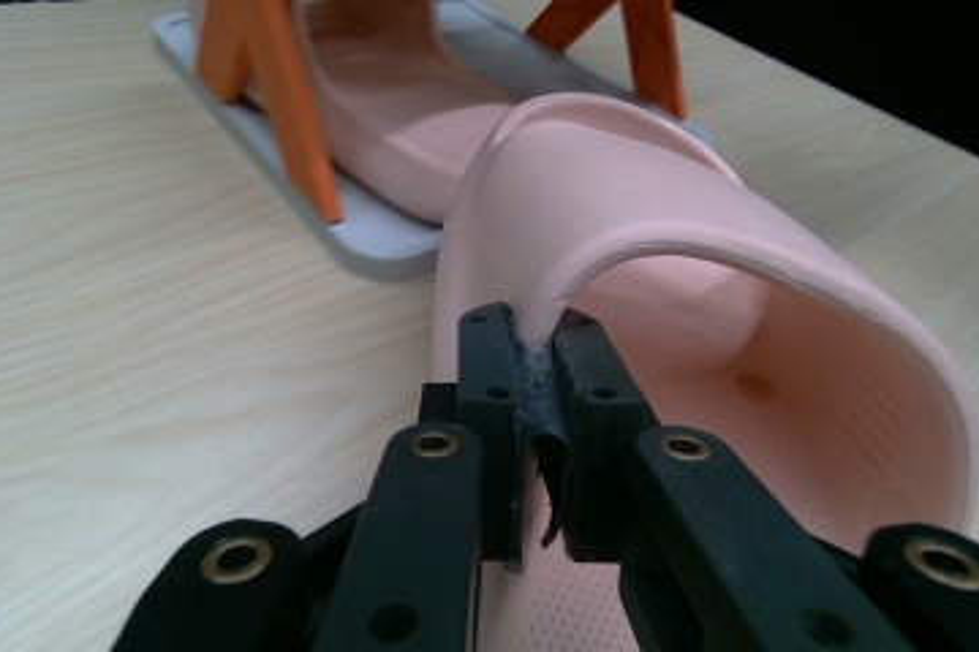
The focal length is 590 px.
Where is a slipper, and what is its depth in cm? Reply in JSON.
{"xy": [605, 224], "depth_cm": 10.3}
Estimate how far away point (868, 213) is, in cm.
34.6
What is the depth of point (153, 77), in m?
0.323
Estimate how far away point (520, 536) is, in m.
0.081
